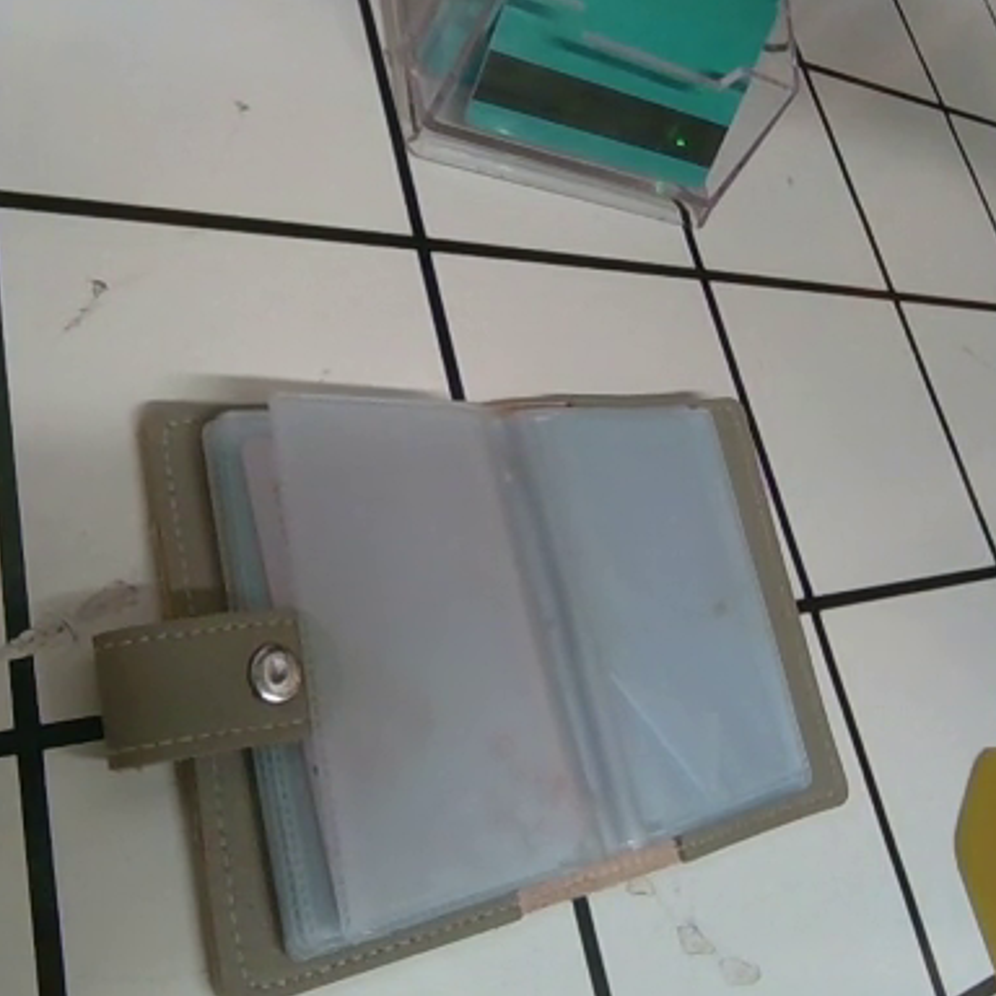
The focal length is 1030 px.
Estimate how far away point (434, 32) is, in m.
0.257
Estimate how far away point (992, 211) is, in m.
0.434
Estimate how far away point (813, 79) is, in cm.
39.2
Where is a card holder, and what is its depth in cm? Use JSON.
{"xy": [561, 491], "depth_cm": 22.6}
